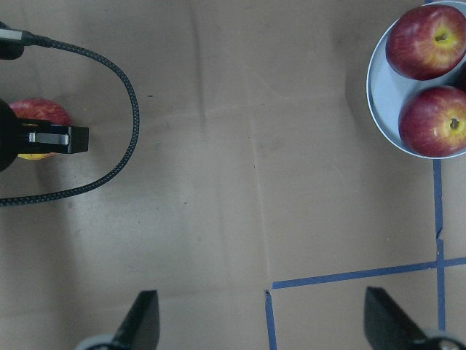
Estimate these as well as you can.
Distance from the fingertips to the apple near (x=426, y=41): 0.325 meters.
